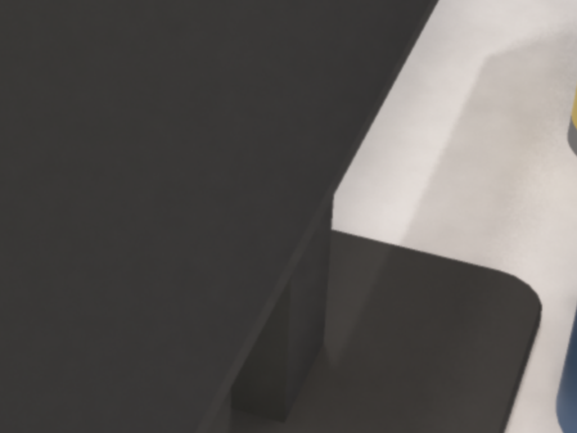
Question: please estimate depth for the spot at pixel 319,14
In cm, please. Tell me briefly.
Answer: Looks like 48 centimetres.

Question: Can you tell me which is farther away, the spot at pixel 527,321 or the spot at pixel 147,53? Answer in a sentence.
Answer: The spot at pixel 527,321 is the more distant one.

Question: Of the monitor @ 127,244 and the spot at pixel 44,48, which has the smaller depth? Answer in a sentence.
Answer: Pretty sure it's the spot at pixel 44,48.

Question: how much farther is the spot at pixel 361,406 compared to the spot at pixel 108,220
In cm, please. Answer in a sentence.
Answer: Depth difference is 30 centimetres.

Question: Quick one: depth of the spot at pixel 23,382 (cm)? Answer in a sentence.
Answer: I'd estimate 31 centimetres.

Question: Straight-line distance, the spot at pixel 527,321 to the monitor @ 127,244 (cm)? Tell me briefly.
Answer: Approximately 37 centimetres.

